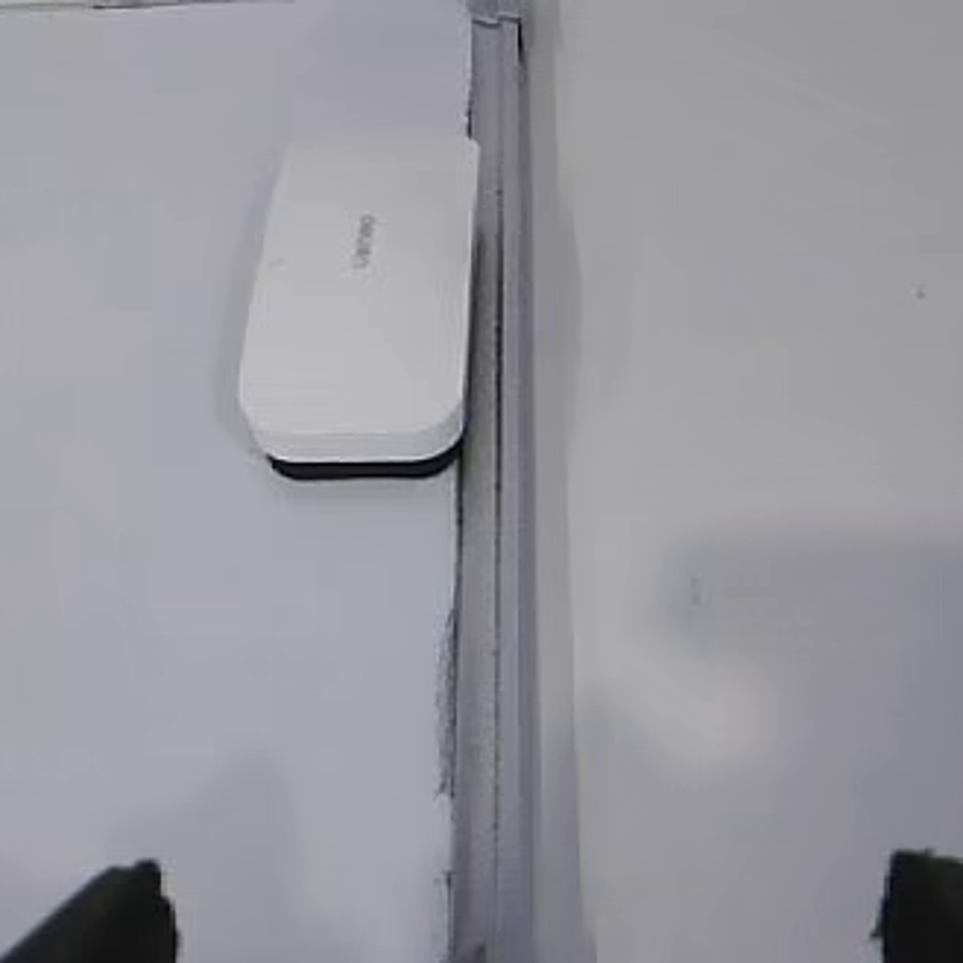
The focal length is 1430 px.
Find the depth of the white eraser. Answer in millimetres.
385

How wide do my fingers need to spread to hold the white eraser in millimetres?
61

